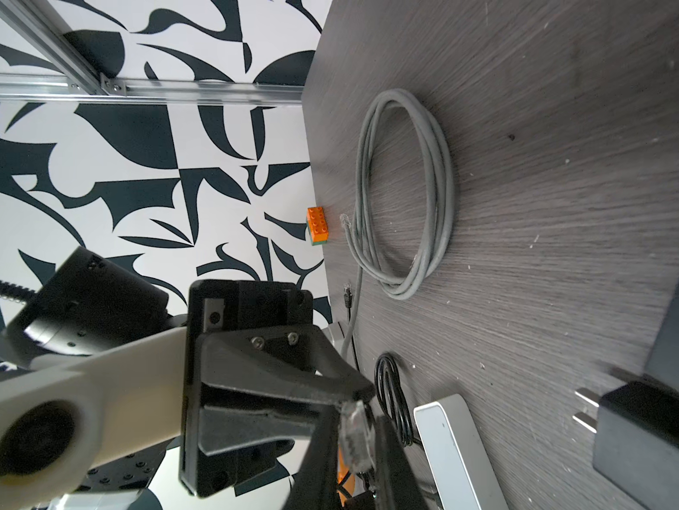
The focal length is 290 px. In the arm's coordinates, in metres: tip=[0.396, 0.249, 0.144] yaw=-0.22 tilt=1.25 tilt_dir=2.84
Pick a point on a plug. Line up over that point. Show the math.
Plug: at (355, 436)
Spot straight below the gripper: (621, 346)
Gap right in the image ≈ 0.010 m (as if seen from straight overhead; perspective puts the point's pixel left of the landing spot)
Gap up in the image ≈ 0.010 m (as if seen from straight overhead; perspective puts the point's pixel below the landing spot)
Image right, in the arm's axes = (cos(yaw), sin(yaw)) = (cos(-0.22), sin(-0.22)) = (0.976, -0.218)
Image up, in the arm's axes = (-sin(yaw), cos(yaw)) = (0.218, 0.976)
Move = gap right × image right + gap up × image up = 0.010 × (0.976, -0.218) + 0.010 × (0.218, 0.976) = (0.012, 0.008) m
Target = tip + move = (0.396, 0.249) + (0.012, 0.008) = (0.408, 0.257) m
Distance to move = √(0.012² + 0.008²) = 0.014 m
Lined up to begin with (within 0.02 m)? 0.014 < 0.02, so yes
